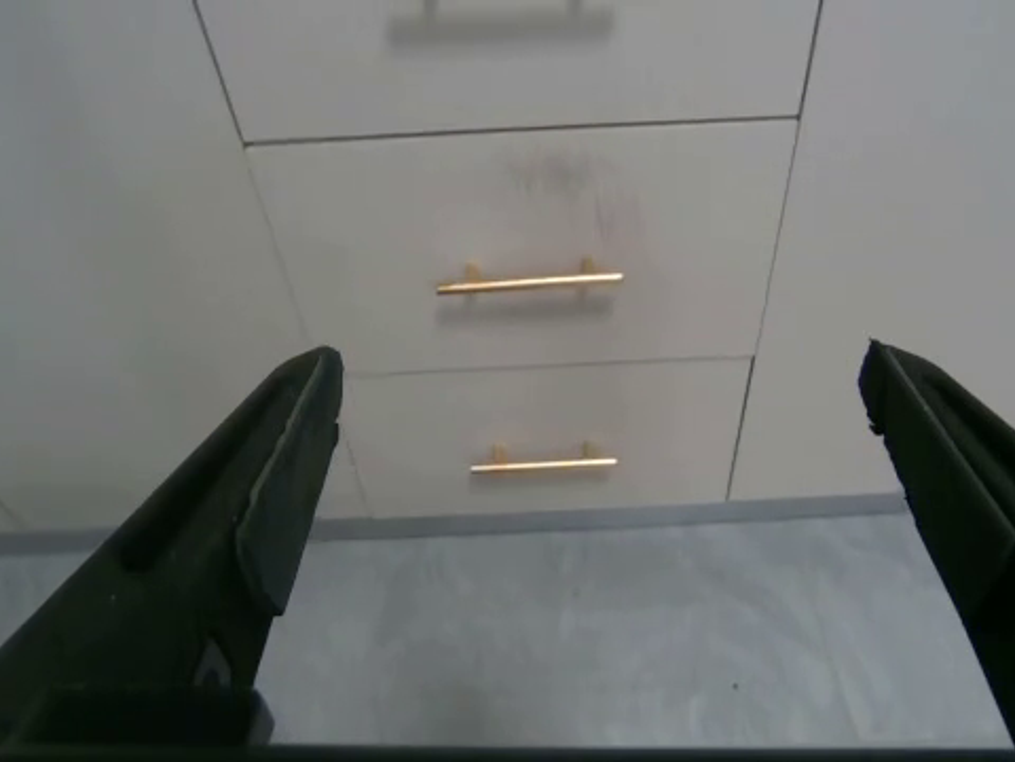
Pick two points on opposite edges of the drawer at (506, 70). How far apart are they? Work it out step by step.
Actual span: about 39.2 cm
Edge pixels: (220, 70), (804, 70)
Span in the image = 804 - 220 = 584 px
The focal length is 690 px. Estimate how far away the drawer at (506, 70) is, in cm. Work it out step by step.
Depth = focal length * actual span / span in the image = 690 * 39.2 / 584 = 46.3 cm
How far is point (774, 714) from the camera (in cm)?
71.5
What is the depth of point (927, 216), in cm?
55.0
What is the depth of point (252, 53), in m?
0.45
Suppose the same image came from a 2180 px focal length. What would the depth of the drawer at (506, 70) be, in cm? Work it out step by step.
Depth = focal length * actual span / span in the image = 2180 * 39.2 / 584 = 146.3 cm
